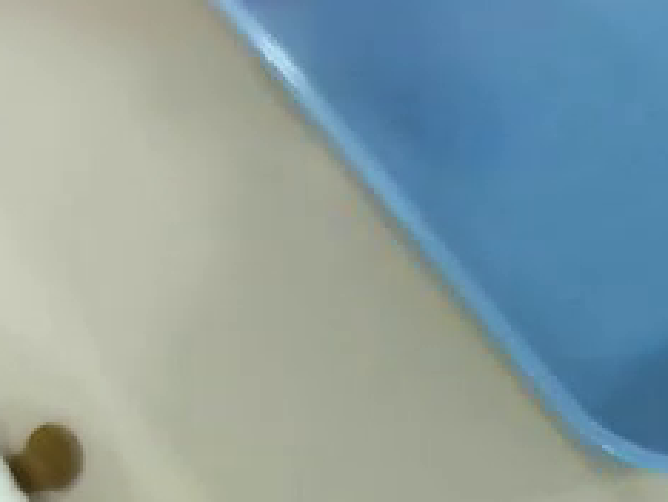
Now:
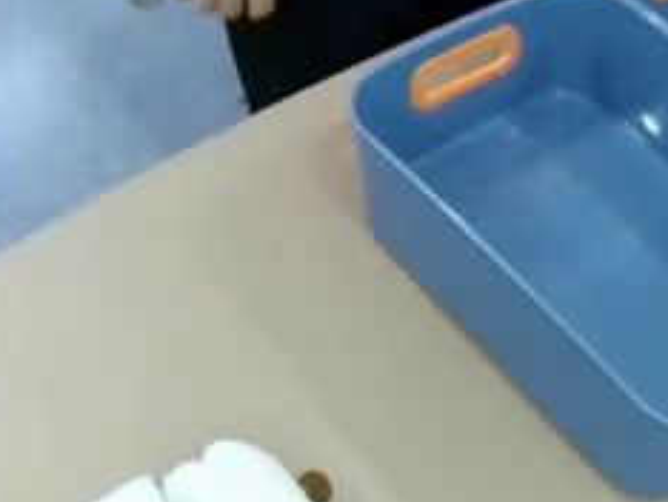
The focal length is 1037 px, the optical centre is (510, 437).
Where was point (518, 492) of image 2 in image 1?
[403, 449]
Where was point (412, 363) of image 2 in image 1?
[220, 197]
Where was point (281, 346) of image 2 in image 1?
[10, 186]
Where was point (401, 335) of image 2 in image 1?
[204, 141]
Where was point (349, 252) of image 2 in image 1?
out of view
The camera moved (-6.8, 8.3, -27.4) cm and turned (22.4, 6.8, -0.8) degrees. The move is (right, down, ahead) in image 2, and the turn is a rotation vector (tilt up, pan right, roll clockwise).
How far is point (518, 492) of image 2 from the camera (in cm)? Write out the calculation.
Match in image 1: (403, 449)
Lens distortion: small
Without the rotation = (403, 449) rotated by (-22.4, -6.8, 0.8) degrees = (256, 881)
Parallax in y = 881 - 492 = 389 px
Pixels from centre = 881 - 437 = 444 px
Depth = (focal length · move down - pixels from centre · move ahead) / parallax = (1037 · 8.3 - 444 · (-27.4)) / 389 = (8607.1 - (-12165.6)) / 389 = 20772.7 / 389 = 53.4 cm
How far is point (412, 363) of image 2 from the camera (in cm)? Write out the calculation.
Match in image 1: (220, 197)
Lens distortion: too large to triangulate
Depth ≈ 56.1 cm
